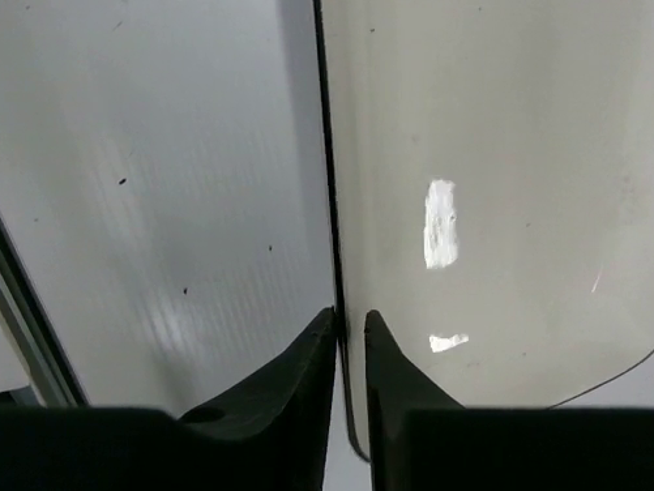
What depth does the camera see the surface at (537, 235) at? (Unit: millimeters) around 205 millimeters
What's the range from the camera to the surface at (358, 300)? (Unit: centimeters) around 20.9 centimeters
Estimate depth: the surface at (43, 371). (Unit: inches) around 8.3 inches
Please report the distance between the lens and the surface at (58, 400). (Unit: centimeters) around 21.7 centimeters
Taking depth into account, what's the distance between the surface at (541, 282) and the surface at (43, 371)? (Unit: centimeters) around 20.7 centimeters
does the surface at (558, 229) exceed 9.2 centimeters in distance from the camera yes
